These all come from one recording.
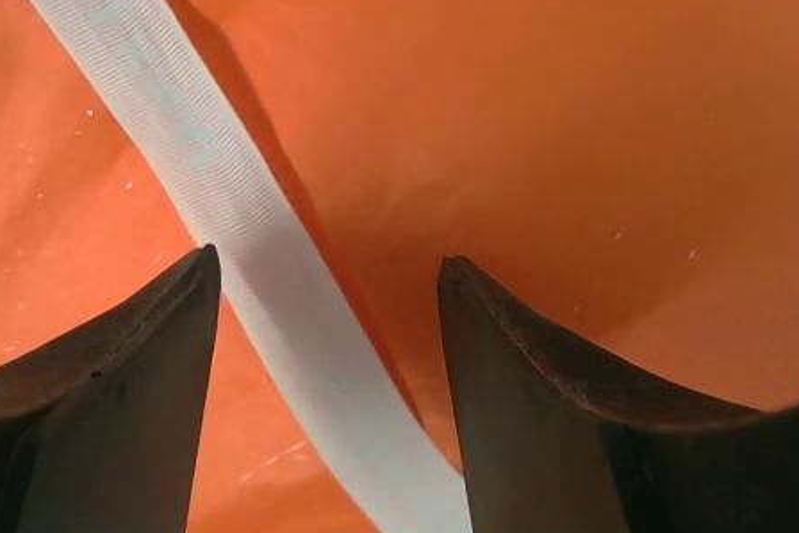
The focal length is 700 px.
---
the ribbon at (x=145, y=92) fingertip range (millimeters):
57
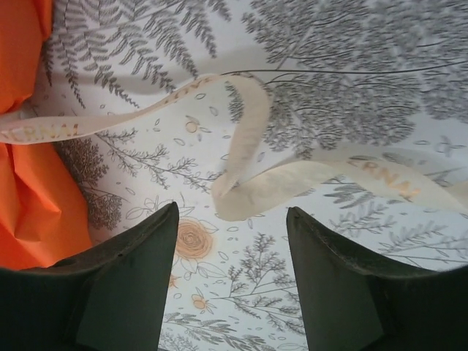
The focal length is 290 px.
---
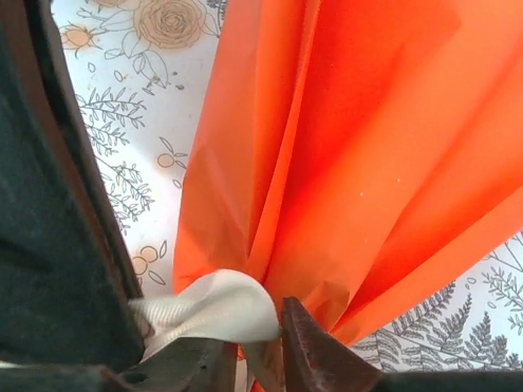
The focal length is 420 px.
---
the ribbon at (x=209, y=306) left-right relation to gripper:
left
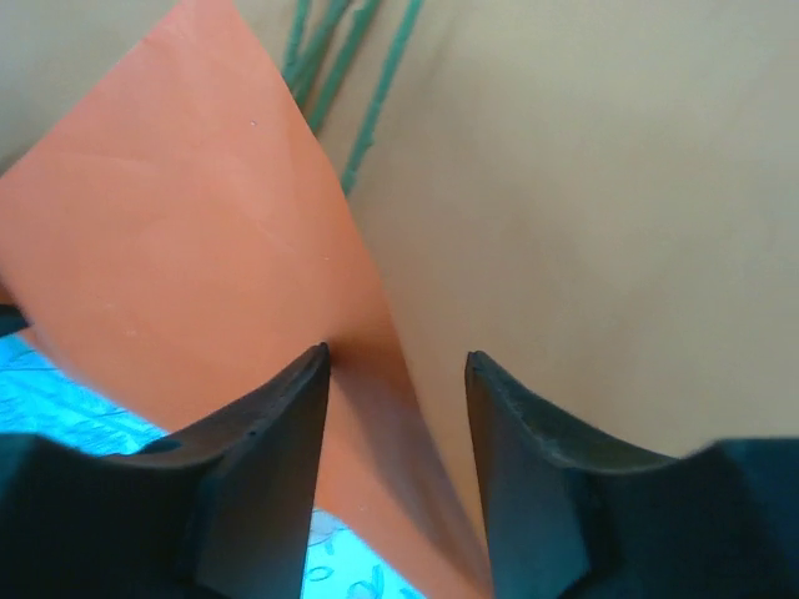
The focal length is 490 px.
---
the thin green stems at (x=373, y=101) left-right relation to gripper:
left
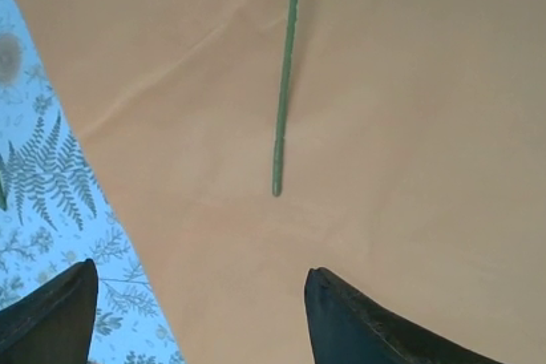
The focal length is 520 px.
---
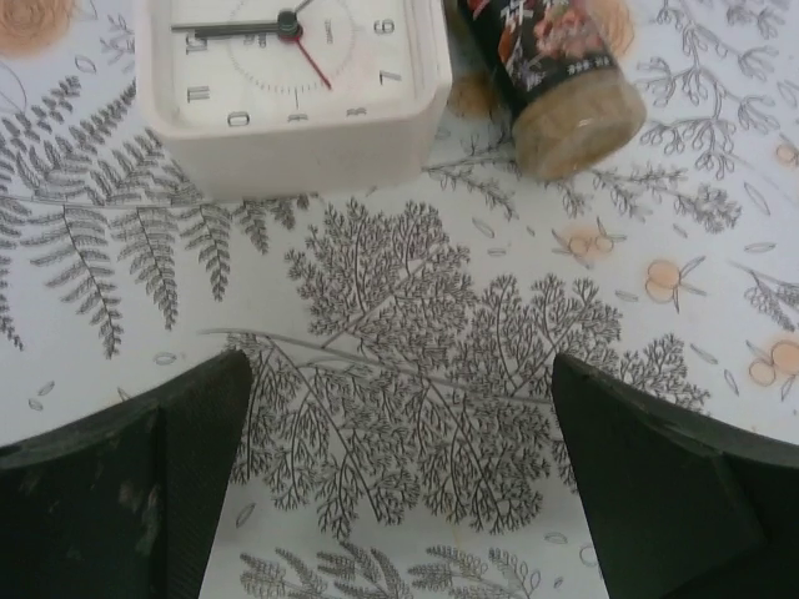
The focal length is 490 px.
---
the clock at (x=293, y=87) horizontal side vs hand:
left
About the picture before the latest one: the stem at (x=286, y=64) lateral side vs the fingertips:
right
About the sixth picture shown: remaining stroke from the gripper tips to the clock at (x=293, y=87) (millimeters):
58
